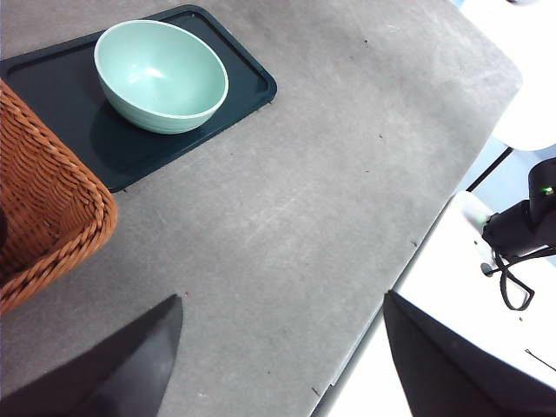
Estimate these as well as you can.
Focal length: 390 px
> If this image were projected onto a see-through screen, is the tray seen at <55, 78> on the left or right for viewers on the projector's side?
Left
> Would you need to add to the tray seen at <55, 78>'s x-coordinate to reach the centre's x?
Yes
